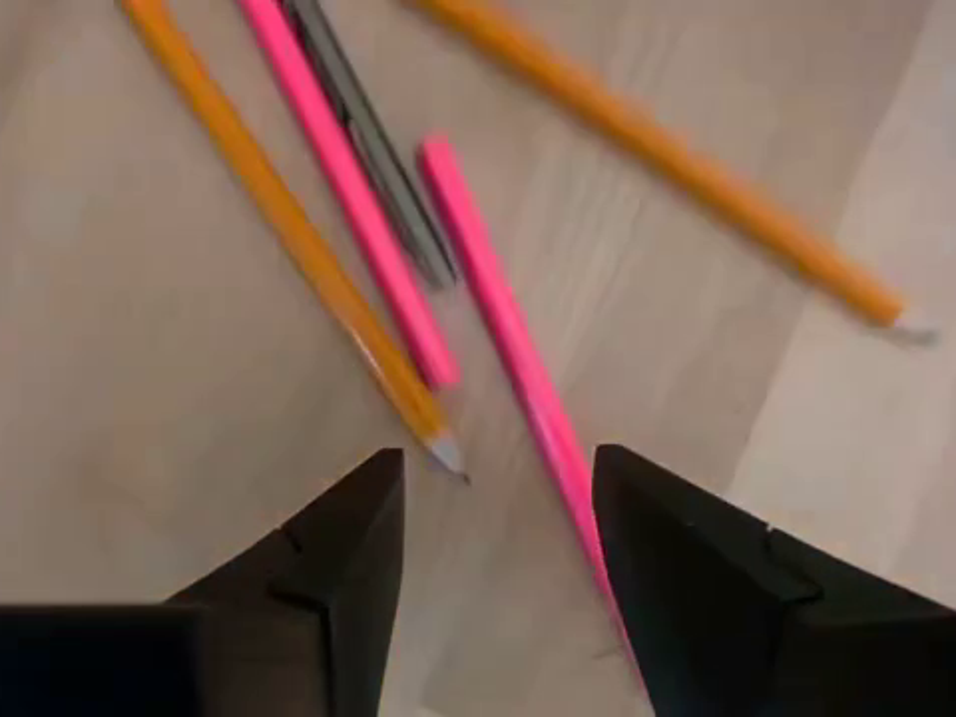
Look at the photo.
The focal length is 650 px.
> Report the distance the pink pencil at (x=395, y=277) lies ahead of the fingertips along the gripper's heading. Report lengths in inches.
1.8 in.
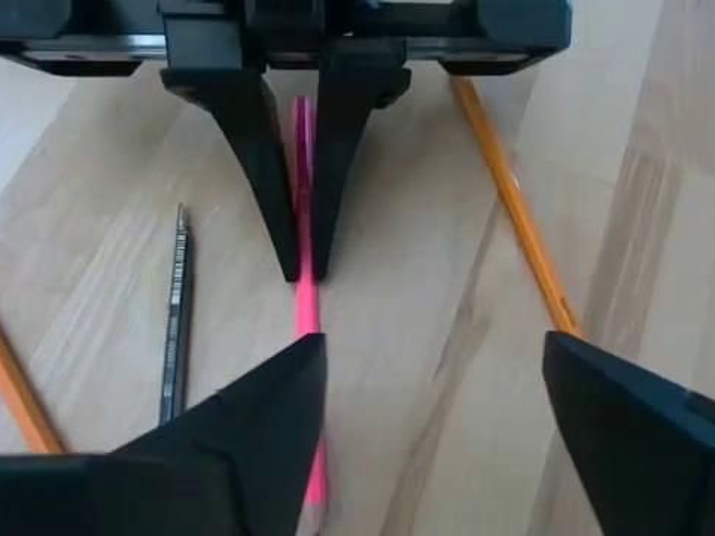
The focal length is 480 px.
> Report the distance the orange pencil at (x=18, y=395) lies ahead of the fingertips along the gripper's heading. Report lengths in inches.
1.7 in.
